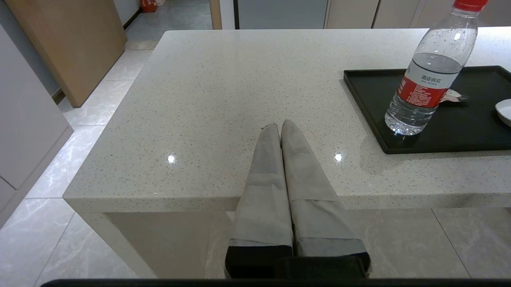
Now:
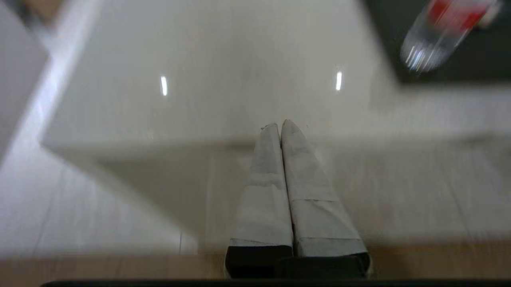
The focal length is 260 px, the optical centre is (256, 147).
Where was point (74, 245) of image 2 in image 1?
out of view
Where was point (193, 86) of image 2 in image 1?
[203, 149]
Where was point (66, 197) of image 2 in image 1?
[57, 267]
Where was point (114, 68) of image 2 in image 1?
[136, 133]
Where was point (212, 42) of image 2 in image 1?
[221, 114]
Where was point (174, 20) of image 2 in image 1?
[190, 97]
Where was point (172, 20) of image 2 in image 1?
[189, 97]
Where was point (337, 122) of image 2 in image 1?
[332, 181]
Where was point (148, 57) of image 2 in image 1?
[166, 125]
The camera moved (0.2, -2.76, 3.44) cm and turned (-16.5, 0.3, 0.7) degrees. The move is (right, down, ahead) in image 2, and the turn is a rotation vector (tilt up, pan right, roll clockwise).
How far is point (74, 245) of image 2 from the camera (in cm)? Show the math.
Same point in image 1: out of view, so can't triangulate
Estimated depth ≈ 102.8 cm
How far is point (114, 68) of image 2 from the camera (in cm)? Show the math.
Same point in image 1: (136, 133)
Lens distortion: small
Corrected for the turn = (136, 133) rotated by (16.5, -0.3, -0.7) degrees = (127, 56)
Shift in x = 127 - 114 = 13 px
Pixels from centre = 127 - 256 = -129 px
Depth = (focal length × move right - pixels from centre × move ahead) / shift = (260 × 0.2 - (-129) × 3.44) / 13 = (52 - (-443.76)) / 13 = 495.76 / 13 = 38.1 cm
